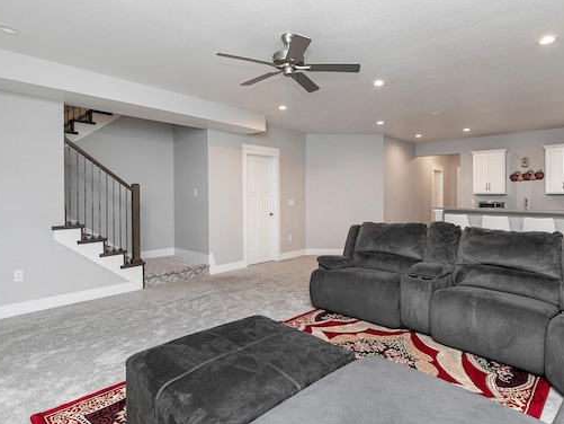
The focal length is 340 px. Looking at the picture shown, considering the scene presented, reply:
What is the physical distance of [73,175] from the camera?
5.64 m

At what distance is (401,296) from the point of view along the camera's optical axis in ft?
10.5

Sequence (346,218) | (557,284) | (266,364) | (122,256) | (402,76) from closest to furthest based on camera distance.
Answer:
(266,364), (557,284), (402,76), (122,256), (346,218)

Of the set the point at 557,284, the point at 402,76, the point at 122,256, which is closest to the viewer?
the point at 557,284

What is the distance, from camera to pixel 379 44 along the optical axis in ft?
10.4

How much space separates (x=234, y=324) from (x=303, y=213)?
5.42 meters

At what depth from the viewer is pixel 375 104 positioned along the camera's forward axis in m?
5.14

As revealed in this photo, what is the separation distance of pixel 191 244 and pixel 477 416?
5.71 metres

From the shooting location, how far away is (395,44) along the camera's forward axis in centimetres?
315

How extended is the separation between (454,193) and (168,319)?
10306mm

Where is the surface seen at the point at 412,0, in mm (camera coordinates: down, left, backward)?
(-1525, -949, -2436)

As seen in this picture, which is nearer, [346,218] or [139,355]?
[139,355]

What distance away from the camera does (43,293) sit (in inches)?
168

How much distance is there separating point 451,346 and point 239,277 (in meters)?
3.50

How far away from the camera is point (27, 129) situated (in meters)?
4.20

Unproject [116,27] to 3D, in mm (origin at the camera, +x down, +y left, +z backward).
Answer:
(-1543, 1373, -3034)

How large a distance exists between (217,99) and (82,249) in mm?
2697

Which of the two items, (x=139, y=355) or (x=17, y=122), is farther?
(x=17, y=122)

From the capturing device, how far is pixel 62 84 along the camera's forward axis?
392 cm

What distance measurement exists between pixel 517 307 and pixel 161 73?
4.23 metres

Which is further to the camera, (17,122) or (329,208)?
(329,208)

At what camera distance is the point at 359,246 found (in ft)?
13.5

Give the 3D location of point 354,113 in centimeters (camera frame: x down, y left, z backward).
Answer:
(-165, -122, -570)
